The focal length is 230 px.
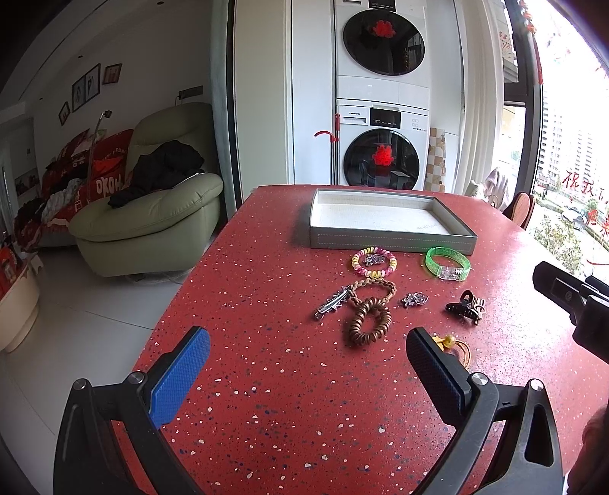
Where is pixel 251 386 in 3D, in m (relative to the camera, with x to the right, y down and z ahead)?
(-0.048, 0.107, 0.176)

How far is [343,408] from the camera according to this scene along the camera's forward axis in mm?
157

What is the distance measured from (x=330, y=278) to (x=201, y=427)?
0.226 m

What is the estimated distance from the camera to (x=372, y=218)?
0.452 metres

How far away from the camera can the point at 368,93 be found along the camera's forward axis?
1.080m

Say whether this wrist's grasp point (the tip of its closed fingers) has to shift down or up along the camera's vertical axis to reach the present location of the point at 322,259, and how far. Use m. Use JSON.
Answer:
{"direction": "up", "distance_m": 0.037}

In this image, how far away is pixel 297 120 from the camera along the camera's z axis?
1.237 metres

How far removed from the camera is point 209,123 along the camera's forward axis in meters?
1.272

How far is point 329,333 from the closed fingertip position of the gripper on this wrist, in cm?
10.4

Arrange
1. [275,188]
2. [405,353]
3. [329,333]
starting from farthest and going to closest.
[275,188] > [329,333] > [405,353]

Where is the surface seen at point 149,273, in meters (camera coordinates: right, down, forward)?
(-0.951, 0.077, 1.188)

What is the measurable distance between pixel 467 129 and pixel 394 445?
1567 millimetres

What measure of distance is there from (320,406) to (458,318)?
0.184 meters

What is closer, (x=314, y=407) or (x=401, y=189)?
(x=314, y=407)

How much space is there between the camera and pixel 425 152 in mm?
1249

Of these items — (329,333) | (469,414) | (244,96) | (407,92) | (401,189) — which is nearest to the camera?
(469,414)

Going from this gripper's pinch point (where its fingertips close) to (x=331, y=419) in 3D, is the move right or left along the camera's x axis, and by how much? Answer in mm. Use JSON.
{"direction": "right", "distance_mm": 19}

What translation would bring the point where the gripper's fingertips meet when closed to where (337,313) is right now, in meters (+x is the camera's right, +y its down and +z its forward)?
(0.033, 0.022, 0.118)

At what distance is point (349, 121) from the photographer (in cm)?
119.0

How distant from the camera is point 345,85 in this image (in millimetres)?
1070

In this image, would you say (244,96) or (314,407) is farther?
(244,96)

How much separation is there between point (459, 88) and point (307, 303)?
6.107 feet

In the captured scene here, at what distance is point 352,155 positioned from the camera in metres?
1.308

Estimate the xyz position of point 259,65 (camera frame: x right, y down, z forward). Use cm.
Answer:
(-22.7, -92.9, 81.8)

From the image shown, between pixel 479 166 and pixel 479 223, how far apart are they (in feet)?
3.027

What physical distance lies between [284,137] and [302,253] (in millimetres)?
901
